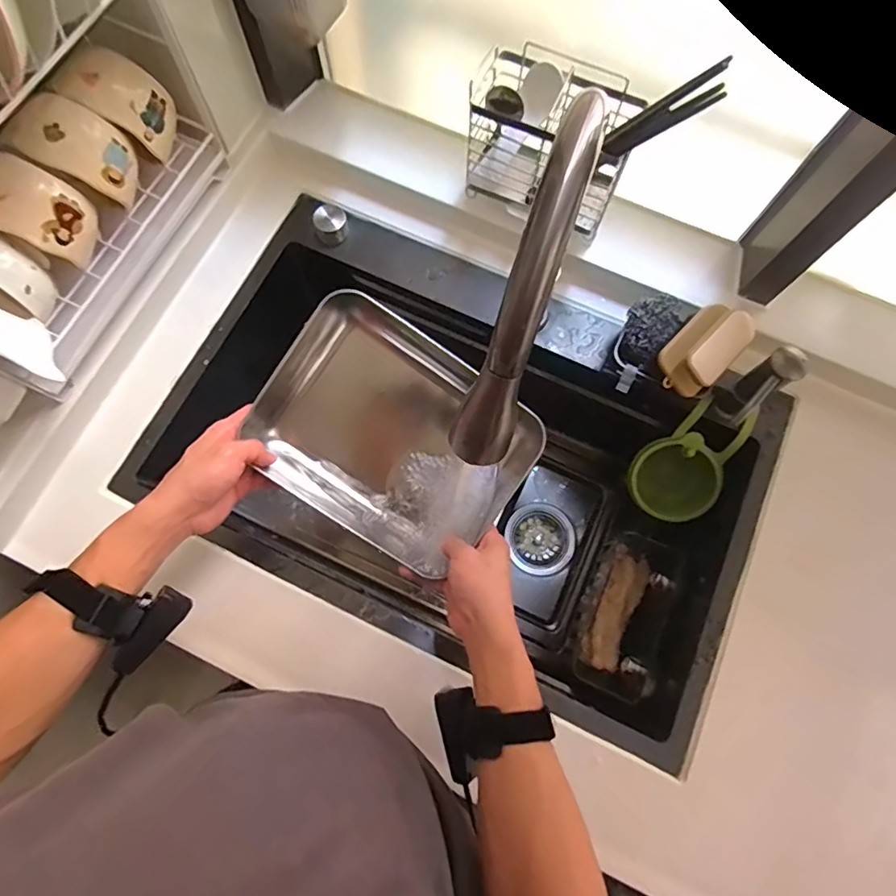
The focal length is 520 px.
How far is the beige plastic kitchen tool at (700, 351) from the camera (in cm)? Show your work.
Edges: (739, 309), (667, 387)
Actual size across the view ≈ 11.2 cm
Size in the image = √((739 − 667)² + (387 − 309)²) = 106 px
Distance from the camera = focal length × actual size / size in the image = 520 × 11.2 / 106 = 54.9 cm
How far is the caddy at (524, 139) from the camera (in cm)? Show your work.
Edges: (469, 98), (629, 155)
Actual size across the view ≈ 18.5 cm
Size in the image = √((629 − 469)² + (155 − 98)²) = 170 px
Distance from the camera = focal length × actual size / size in the image = 520 × 18.5 / 170 = 56.6 cm
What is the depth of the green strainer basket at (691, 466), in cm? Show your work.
Edges: (711, 394), (649, 515)
Actual size across the view ≈ 17.3 cm
Size in the image = √((711 − 649)² + (515 − 394)²) = 136 px
Distance from the camera = focal length × actual size / size in the image = 520 × 17.3 / 136 = 66.1 cm
